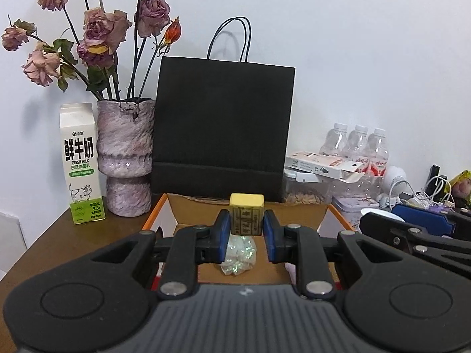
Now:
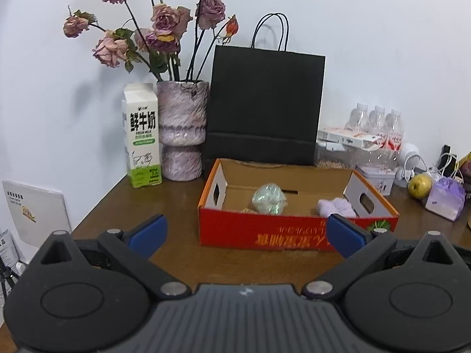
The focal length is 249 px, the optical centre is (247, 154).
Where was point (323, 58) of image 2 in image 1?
[292, 69]
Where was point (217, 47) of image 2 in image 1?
[164, 58]
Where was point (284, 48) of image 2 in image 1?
[245, 59]
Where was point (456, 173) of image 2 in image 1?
[448, 198]
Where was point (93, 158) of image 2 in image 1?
[43, 183]
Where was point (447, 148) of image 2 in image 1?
[436, 168]
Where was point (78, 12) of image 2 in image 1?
[18, 21]
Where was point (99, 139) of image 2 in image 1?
[48, 162]
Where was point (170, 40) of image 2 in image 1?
[102, 52]
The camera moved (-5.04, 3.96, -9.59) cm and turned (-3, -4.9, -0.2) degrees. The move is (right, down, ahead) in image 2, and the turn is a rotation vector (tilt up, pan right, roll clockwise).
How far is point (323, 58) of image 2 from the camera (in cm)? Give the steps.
Same point in image 1: (292, 69)
Lens distortion: too large to triangulate
Depth ≈ 50.4 cm
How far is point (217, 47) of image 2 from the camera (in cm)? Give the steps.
Same point in image 1: (164, 58)
Lens distortion: too large to triangulate
Depth ≈ 51.5 cm
